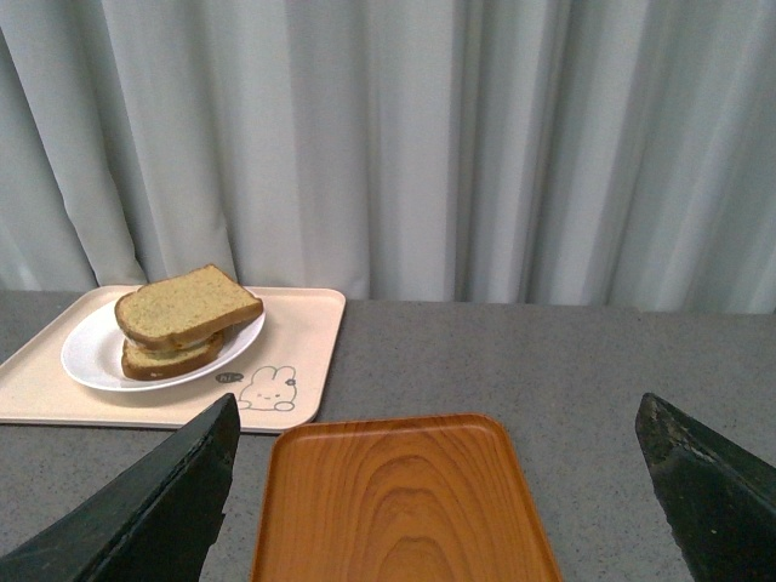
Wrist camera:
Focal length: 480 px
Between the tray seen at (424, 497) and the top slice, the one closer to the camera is the tray.
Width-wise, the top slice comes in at 5.3 inches.
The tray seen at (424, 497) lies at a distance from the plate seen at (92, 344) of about 17.6 inches.
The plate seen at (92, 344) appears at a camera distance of 23.1 inches.
